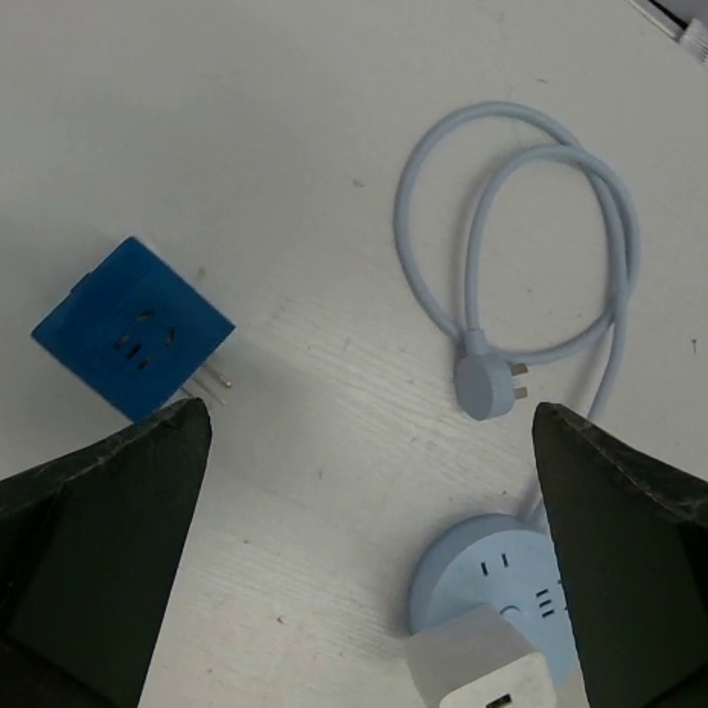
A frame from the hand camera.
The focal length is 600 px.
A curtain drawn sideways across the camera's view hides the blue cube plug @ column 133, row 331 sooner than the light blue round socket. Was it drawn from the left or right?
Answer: left
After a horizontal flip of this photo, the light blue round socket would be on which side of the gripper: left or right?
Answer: left
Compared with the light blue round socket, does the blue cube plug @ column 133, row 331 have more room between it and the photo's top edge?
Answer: no
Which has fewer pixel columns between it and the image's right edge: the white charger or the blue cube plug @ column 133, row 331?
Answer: the white charger
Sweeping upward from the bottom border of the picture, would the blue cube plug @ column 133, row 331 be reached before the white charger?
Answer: no
